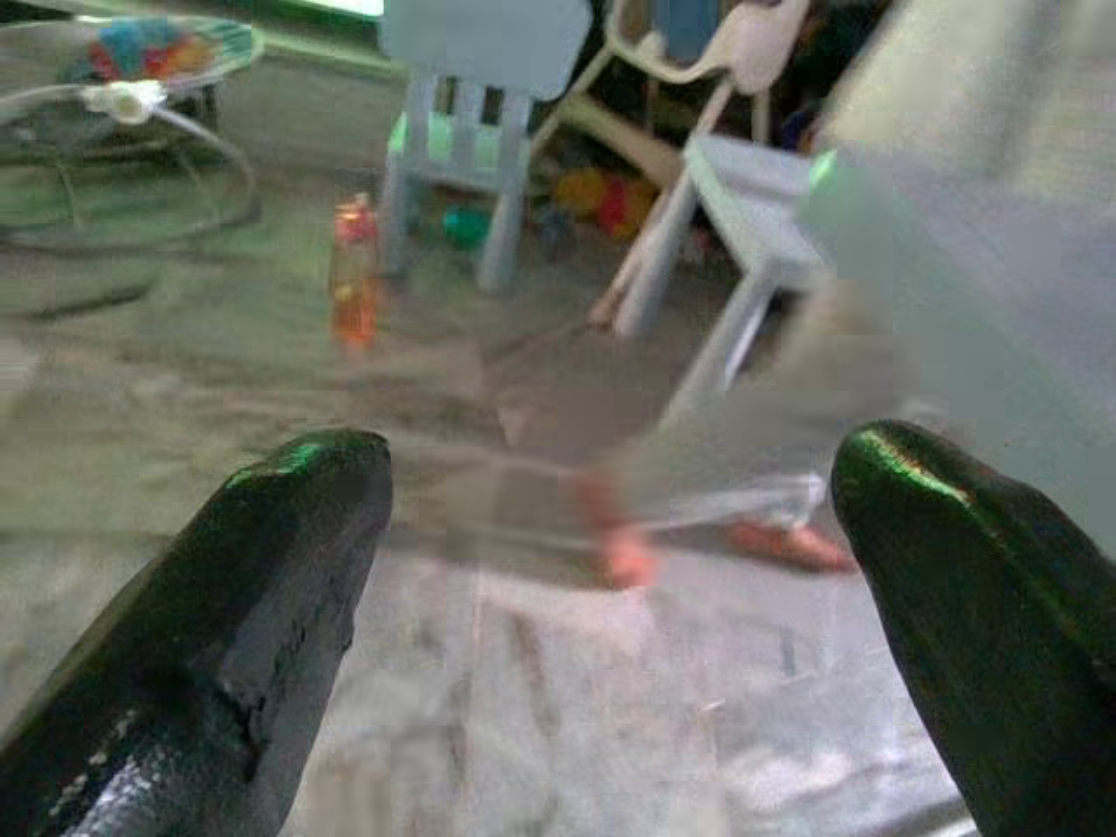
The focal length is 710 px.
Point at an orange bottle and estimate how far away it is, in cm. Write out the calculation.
Location: (354, 265)
Opposite edges: (330, 270), (377, 270)
Size in the image = 377 - 330 = 47 px
Physical size ≈ 8.0 cm
Depth = focal length · physical size / size in the image = 710 · 8.0 / 47 = 120.9 cm
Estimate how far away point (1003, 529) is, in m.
0.070
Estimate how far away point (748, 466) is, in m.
0.864
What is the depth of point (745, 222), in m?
1.080
